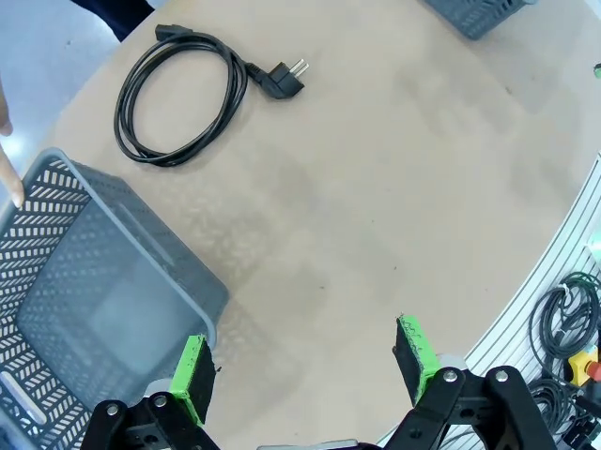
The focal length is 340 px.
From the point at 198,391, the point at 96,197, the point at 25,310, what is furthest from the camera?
the point at 25,310

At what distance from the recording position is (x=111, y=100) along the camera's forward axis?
350mm

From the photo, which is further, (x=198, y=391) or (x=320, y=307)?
(x=320, y=307)

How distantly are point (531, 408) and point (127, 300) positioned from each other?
39.6 centimetres

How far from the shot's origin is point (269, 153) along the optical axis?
362 mm

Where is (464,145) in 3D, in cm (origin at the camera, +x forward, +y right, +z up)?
(37.0, 19.9, 10.2)

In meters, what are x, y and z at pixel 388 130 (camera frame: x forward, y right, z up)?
(0.365, 0.100, 0.112)

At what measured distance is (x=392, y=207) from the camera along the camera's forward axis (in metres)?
0.370

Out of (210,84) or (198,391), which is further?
(210,84)

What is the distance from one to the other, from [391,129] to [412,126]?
28 mm

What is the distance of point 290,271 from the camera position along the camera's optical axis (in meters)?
0.369

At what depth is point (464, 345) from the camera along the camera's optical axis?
385 millimetres

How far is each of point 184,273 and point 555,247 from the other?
2.142ft

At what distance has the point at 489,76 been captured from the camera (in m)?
0.367

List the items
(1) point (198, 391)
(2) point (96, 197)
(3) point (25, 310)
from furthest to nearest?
1. (3) point (25, 310)
2. (2) point (96, 197)
3. (1) point (198, 391)

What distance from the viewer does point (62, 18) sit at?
3.631 feet

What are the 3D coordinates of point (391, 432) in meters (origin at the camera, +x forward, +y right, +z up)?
(0.387, 0.122, -0.272)

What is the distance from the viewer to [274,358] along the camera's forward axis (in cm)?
37.4

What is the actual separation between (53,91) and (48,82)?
2.72 inches

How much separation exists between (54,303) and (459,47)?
0.622 metres

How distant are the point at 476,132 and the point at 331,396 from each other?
37.0 centimetres

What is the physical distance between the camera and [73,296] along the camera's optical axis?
1.167 ft
